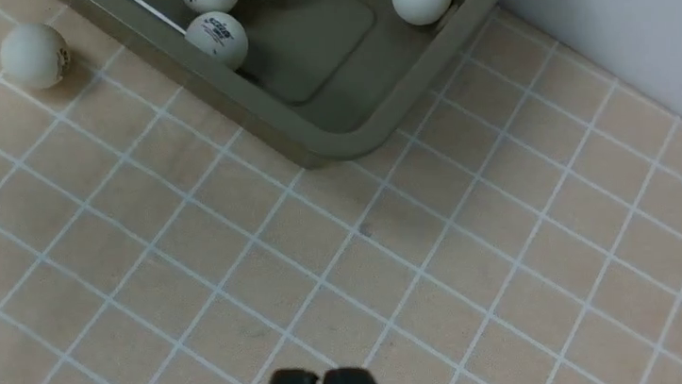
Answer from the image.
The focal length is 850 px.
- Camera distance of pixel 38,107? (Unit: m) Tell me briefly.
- I'd estimate 0.526 metres.
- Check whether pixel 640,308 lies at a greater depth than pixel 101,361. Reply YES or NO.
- YES
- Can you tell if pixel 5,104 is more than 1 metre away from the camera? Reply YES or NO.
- NO
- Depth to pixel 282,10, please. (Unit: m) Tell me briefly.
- About 0.587 metres.
